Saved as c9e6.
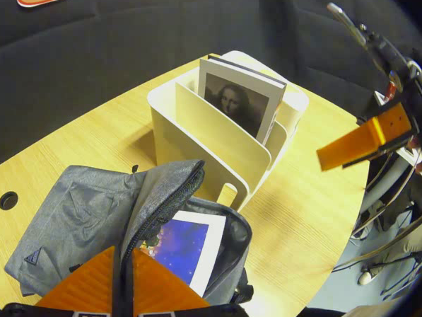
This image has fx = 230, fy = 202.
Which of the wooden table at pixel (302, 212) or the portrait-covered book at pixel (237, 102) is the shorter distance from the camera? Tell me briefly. The portrait-covered book.
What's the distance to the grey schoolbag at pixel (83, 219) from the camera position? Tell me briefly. Roughly 357 mm.
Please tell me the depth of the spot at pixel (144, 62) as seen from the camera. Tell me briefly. That's 675 mm.
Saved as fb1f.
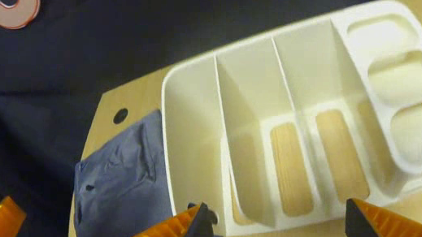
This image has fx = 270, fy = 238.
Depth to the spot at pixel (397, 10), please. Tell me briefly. 225 mm, roughly.
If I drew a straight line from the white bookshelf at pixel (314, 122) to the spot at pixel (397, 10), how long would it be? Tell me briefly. The distance is about 248 mm.
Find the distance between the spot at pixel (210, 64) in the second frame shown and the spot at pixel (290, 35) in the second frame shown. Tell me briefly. I get 117 mm.
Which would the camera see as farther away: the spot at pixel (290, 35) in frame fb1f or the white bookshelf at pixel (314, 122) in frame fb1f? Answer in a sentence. I think the white bookshelf at pixel (314, 122) in frame fb1f.
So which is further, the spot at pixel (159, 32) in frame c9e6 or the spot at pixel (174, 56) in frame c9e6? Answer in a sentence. The farther one is the spot at pixel (174, 56) in frame c9e6.
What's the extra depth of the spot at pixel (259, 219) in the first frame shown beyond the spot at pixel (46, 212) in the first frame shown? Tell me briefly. Around 128 mm, I think.
